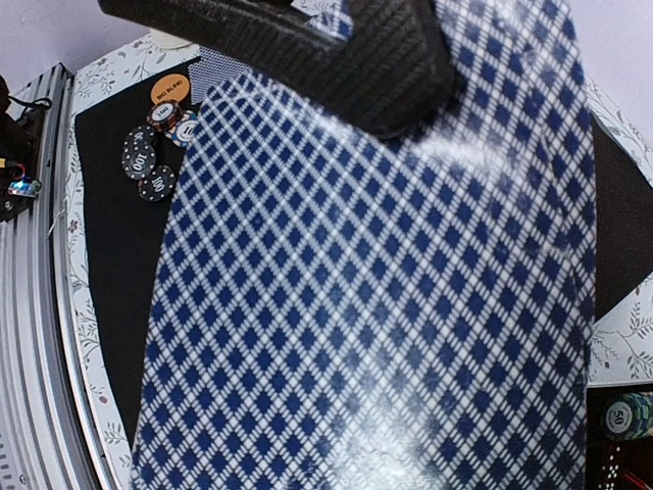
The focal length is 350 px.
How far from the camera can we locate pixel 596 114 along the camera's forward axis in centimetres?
34.0

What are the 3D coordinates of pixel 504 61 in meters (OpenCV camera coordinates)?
(0.023, -0.024, 0.038)

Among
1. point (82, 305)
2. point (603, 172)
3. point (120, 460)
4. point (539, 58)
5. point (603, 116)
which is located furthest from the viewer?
point (603, 116)

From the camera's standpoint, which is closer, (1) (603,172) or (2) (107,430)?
(2) (107,430)

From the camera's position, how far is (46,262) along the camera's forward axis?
0.282m

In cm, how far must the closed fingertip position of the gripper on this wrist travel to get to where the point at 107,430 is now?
24.6

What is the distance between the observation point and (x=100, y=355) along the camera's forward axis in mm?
244

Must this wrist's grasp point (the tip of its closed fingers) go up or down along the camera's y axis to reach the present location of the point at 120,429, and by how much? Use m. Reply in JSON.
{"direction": "down", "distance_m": 0.099}

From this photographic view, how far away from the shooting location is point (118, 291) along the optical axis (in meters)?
0.265

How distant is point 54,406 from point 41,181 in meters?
0.263

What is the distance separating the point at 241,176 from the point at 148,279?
0.858ft

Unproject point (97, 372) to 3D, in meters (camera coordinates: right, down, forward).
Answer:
(-0.198, 0.110, 0.239)

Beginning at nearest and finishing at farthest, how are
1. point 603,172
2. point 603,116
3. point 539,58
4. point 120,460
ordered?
1. point 539,58
2. point 120,460
3. point 603,172
4. point 603,116

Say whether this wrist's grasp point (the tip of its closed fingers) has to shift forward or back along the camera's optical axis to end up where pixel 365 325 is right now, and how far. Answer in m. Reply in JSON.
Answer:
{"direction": "back", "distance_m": 0.050}

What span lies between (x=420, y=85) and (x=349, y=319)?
32 mm

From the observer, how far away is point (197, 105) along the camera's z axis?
34.7cm

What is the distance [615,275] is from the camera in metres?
0.245

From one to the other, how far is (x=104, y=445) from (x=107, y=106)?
37.0 cm

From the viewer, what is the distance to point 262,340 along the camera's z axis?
0.152 ft

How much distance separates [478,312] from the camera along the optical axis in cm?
4.1

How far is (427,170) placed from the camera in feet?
0.147

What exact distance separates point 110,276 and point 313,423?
0.300 meters

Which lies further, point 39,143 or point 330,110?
point 39,143

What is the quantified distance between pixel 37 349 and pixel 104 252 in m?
0.125

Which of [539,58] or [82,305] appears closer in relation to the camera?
[539,58]

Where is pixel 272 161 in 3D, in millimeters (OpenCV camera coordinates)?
(-9, -13, 53)

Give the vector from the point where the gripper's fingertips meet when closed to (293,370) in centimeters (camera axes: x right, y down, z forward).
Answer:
(-0.6, -3.5, -4.9)
